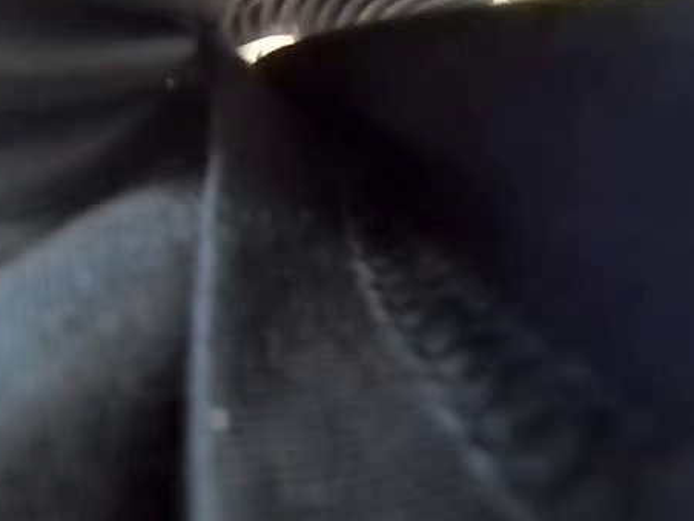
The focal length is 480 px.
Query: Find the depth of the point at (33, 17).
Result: The point at (33, 17) sits about 4.6 centimeters away.
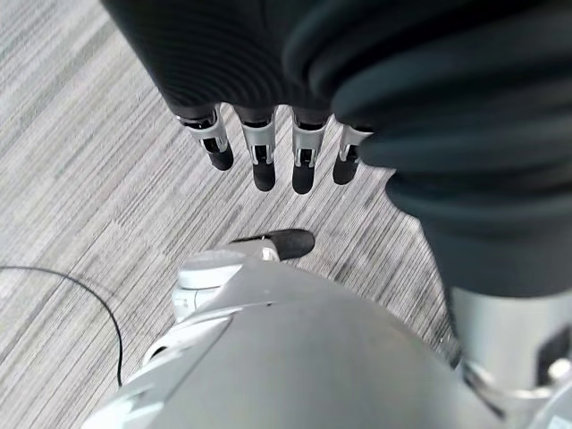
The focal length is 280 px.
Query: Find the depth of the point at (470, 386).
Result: The point at (470, 386) sits about 8.2 centimeters away.
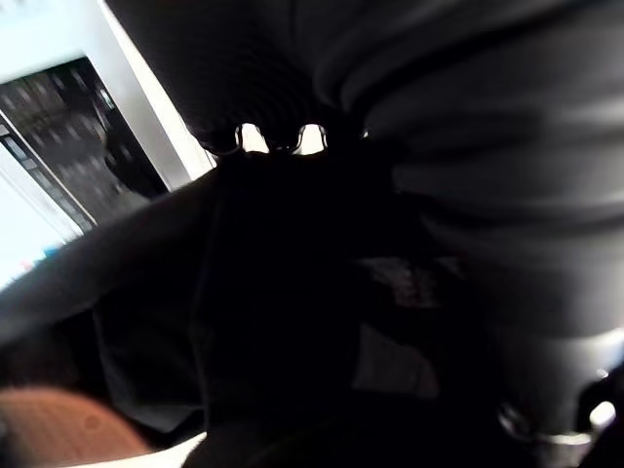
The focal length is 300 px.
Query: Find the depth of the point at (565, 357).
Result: The point at (565, 357) sits about 6.9 centimeters away.
